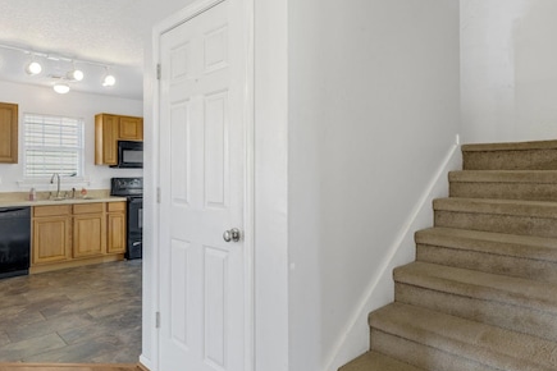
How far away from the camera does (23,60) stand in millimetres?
3999

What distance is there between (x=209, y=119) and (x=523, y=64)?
312 centimetres

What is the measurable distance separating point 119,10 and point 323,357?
2.81 metres

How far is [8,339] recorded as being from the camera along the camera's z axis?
2.84 metres

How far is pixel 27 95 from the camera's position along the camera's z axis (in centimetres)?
504

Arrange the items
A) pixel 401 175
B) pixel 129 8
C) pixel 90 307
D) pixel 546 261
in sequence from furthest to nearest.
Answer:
pixel 90 307 → pixel 129 8 → pixel 401 175 → pixel 546 261

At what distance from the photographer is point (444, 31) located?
2.84 m

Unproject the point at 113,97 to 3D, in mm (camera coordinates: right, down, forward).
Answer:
(-2625, -1393, 5957)

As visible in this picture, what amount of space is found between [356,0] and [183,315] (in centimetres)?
190

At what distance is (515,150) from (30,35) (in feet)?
13.1

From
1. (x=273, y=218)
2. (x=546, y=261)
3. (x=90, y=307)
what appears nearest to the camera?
(x=273, y=218)

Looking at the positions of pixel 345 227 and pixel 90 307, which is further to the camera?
pixel 90 307

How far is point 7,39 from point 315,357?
3.72 metres

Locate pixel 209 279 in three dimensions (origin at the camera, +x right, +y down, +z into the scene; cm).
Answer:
(-36, 48, 202)

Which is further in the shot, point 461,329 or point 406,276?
point 406,276

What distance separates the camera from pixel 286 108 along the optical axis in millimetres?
1598

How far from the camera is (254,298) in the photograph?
5.79ft

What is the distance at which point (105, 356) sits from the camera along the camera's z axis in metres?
2.65

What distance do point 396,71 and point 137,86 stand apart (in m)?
4.13

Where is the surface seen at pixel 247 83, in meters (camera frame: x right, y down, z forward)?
(-0.14, -0.46, 1.75)

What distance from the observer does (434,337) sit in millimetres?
1813

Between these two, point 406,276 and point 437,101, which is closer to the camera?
point 406,276

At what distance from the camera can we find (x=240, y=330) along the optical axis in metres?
1.86
